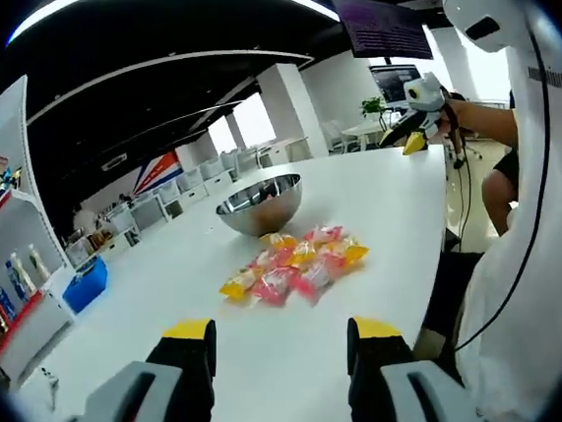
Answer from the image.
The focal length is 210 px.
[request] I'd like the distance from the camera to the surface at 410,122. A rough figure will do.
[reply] 14 in.
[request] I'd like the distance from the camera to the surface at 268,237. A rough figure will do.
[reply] 15 in.
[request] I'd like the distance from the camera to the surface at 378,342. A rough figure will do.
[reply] 3 in.
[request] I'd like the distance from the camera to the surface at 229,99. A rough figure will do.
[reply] 194 in.
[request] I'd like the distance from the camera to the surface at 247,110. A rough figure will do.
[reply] 204 in.
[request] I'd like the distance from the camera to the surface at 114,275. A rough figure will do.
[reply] 23 in.
